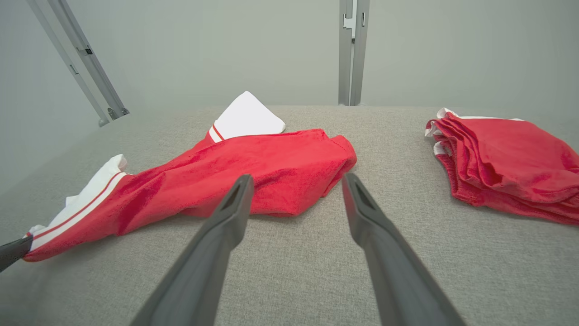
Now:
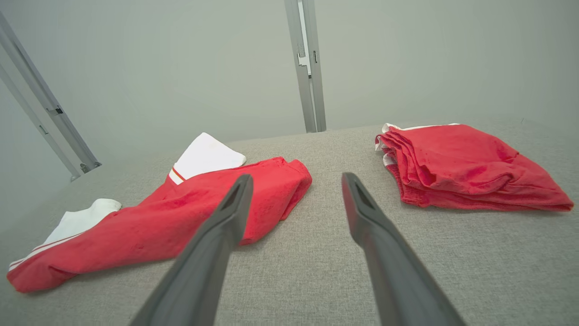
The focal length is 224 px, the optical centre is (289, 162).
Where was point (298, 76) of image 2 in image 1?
[340, 39]
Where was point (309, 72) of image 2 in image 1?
[353, 36]
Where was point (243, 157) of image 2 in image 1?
[283, 124]
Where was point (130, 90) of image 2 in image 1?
[161, 36]
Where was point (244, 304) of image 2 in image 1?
[282, 275]
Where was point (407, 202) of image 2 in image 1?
[459, 198]
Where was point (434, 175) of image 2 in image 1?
[500, 176]
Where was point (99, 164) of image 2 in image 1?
[127, 111]
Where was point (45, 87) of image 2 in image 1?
[75, 25]
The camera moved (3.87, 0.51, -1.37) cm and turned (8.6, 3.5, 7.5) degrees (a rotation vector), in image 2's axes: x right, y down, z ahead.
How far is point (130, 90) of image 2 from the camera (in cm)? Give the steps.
Match in image 1: (161, 36)
Lens distortion: small
Without the rotation = (161, 36) rotated by (-8.6, -3.5, -7.5) degrees = (138, 91)
Disparity in x = 138 - 130 = 8 px, too small to triangulate
Estimated depth: about 80.4 cm
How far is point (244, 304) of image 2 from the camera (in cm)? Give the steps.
Match in image 1: (282, 275)
Lens distortion: small
Without the rotation = (282, 275) rotated by (-8.6, -3.5, -7.5) degrees = (286, 322)
Disparity in x = 286 - 244 = 42 px
Pixels from centre = 286 - 289 = -3 px
Depth = (focal length * move right - pixels from centre * move ahead) / disparity = (224 * 3.87 - (-3) * (-1.37)) / 42 = (866.88 - 4.11) / 42 = 862.77 / 42 = 20.5 cm
